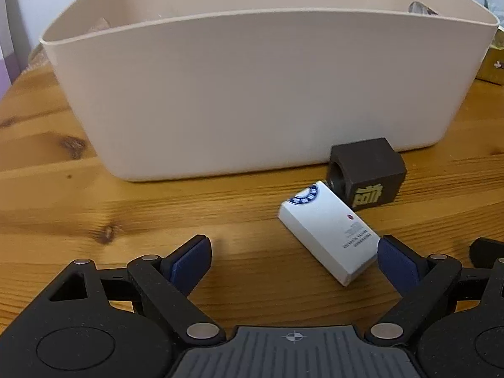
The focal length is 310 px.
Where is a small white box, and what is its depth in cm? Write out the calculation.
Pixel: (327, 231)
Edges: (309, 250), (351, 209)
Span in the image = √((351 − 309)² + (250 − 209)²) = 59 px
Actual span ≈ 3.4 cm
Distance from the camera = focal length × actual span ÷ span in the image = 310 × 3.4 ÷ 59 = 17.9 cm
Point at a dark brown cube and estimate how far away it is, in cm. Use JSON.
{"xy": [366, 176], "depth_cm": 18.0}
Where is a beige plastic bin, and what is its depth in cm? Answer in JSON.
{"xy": [263, 84], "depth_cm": 15.2}
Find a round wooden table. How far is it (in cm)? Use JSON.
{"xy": [87, 201], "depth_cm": 19.2}
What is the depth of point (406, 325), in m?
0.062
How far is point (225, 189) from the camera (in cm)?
20.9
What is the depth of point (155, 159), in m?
0.182
